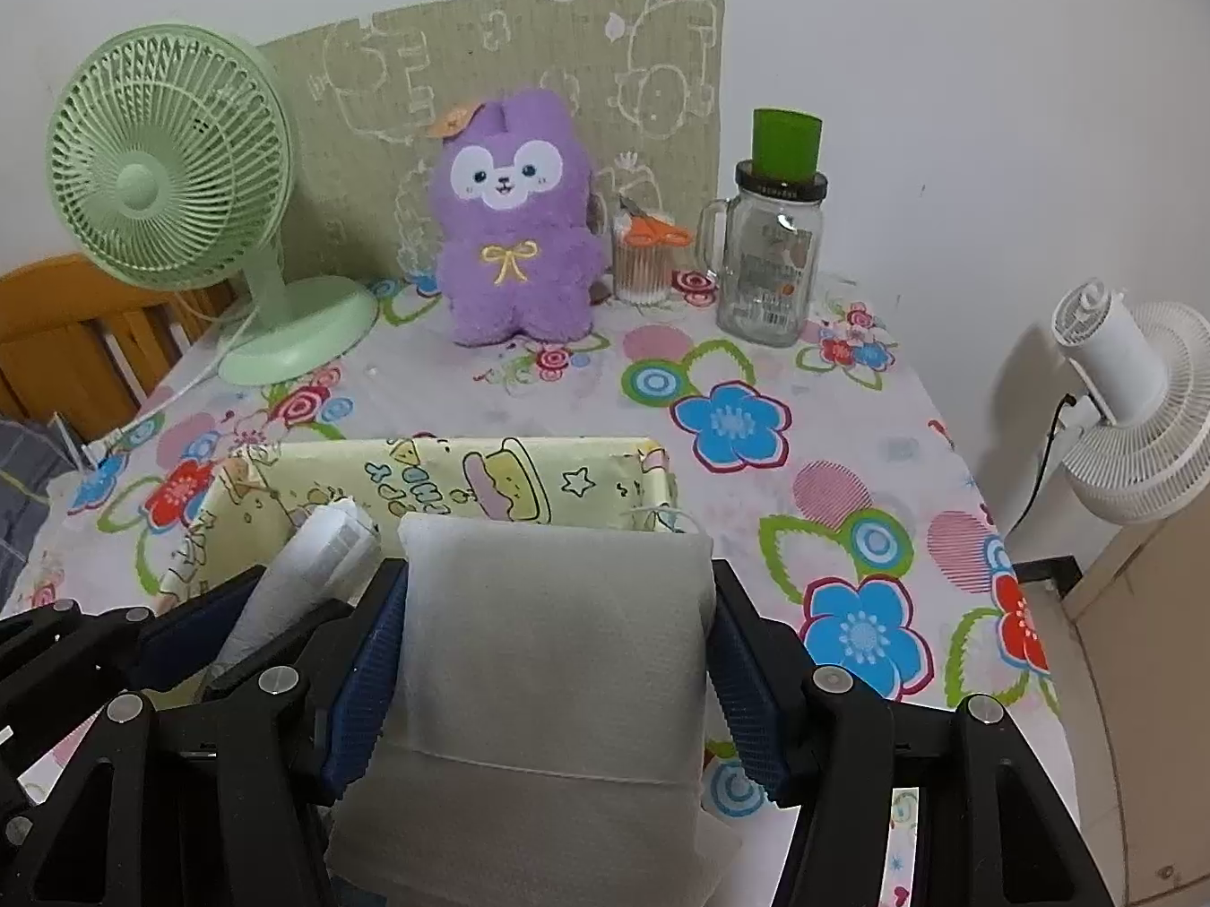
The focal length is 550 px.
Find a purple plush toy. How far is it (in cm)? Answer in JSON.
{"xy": [522, 259], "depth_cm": 40.9}
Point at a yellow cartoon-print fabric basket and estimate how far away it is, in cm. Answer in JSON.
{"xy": [263, 494], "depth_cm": 23.6}
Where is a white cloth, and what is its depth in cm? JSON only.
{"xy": [526, 797], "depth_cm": 8.0}
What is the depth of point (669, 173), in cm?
47.3
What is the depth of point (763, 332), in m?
0.415
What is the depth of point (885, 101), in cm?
38.8
